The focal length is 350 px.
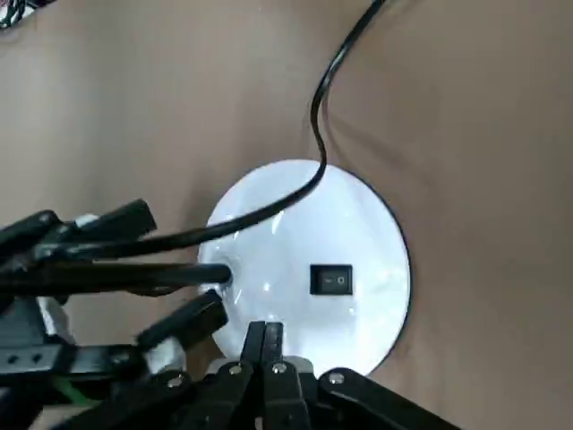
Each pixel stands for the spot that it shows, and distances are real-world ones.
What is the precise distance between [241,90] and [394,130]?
0.376 feet

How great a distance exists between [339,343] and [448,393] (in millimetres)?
57

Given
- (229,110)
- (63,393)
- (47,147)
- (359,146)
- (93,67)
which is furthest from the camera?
(47,147)

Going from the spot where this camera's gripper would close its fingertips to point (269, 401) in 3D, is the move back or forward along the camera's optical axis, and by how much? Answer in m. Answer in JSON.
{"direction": "back", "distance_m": 0.069}

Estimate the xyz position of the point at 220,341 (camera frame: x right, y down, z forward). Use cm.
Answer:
(-4.2, 7.9, 21.9)

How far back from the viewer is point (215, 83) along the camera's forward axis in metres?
0.259

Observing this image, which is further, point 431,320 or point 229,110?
point 229,110

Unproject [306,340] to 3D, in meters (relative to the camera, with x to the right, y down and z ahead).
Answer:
(0.011, 0.070, 0.195)

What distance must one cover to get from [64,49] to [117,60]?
9.6 centimetres

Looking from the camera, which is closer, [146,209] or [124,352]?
[124,352]

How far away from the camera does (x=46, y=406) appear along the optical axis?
6.10 inches

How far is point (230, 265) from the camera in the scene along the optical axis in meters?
0.219

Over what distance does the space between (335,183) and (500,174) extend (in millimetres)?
83

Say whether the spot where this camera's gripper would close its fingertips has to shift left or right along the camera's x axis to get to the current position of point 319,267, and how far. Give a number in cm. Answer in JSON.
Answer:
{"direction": "right", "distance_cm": 2.6}

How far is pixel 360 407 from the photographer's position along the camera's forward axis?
91 millimetres

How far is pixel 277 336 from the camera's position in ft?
0.445

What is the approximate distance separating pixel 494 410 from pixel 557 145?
0.127m

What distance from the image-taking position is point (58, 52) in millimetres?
365

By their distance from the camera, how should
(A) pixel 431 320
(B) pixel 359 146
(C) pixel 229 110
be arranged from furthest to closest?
(C) pixel 229 110 > (B) pixel 359 146 > (A) pixel 431 320

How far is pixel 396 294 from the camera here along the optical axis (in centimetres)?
17.8

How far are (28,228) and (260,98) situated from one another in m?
0.158

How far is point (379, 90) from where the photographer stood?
20.0cm

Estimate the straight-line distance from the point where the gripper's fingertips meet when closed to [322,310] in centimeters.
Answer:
4.7

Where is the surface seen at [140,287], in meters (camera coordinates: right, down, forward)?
(-0.070, 0.033, 0.163)

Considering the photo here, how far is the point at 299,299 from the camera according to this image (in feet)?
0.654

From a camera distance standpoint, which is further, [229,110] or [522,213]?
[229,110]

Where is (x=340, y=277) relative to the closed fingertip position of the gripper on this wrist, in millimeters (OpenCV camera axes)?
(38, -21, 34)
